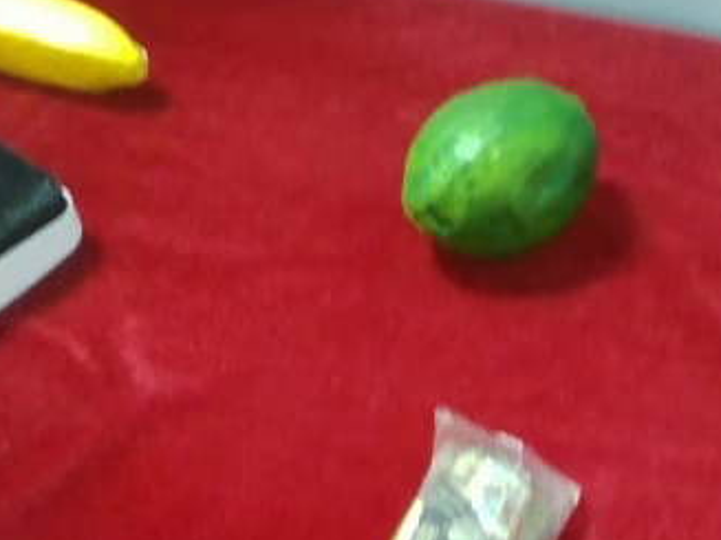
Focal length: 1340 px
### What is the Euclidean distance between the spot at (717,214) and the spot at (395,104)? Measure in mm.
around 156 millimeters

### How far away does the spot at (717,214) sit from the point where this was shot? Measure in mm.
around 564 millimeters

### Find the depth of the spot at (580,362). Measure in mm.
around 509 millimeters

### From this vantage point, how far off is the spot at (151,344)? Measure in mm.
around 523 millimeters

